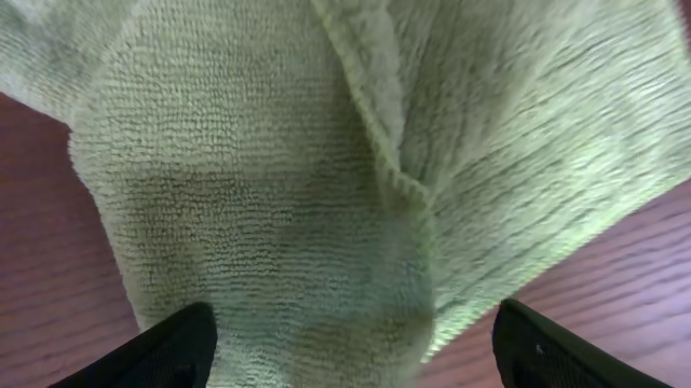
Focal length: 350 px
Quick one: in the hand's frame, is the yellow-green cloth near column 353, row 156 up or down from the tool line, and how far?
3.7 cm up
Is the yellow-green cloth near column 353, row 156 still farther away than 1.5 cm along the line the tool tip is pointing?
Yep
